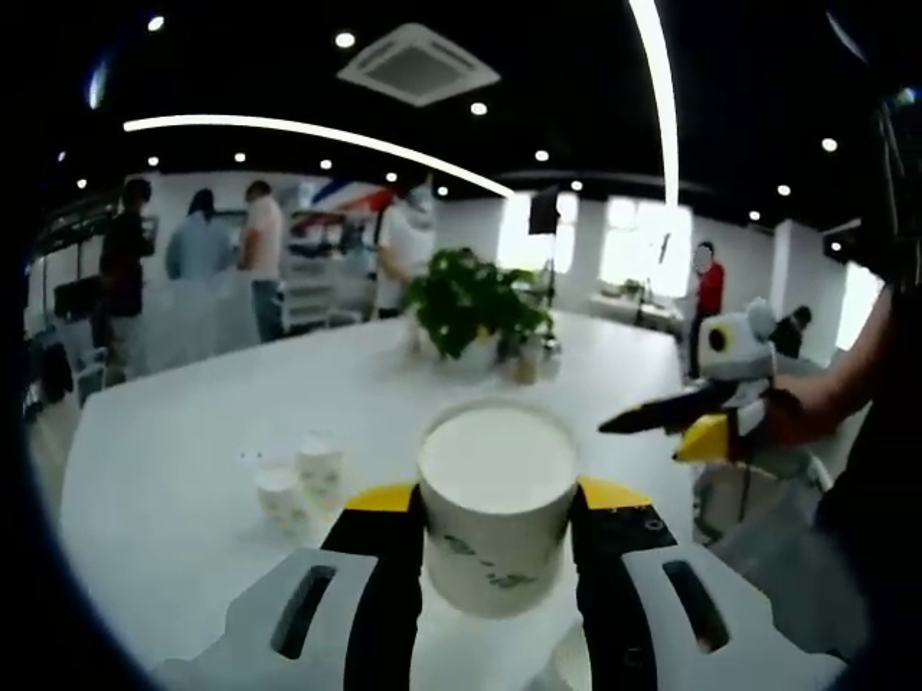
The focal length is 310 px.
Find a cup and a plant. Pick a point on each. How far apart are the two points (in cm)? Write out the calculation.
Cup: at (497, 459), depth ≈ 9.0 cm
Plant: at (466, 301), depth ≈ 67.3 cm
Difference across the image ≈ 15.6 cm
Depth difference = 67.3 - 9.0 = 58.3 cm
Total distance = sqrt(difference across the image^2 + depth difference^2) = sqrt(15.6^2 + 58.3^2) = 60.4 cm
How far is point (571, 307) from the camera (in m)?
5.46
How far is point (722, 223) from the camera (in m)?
3.67
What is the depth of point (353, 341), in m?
0.97
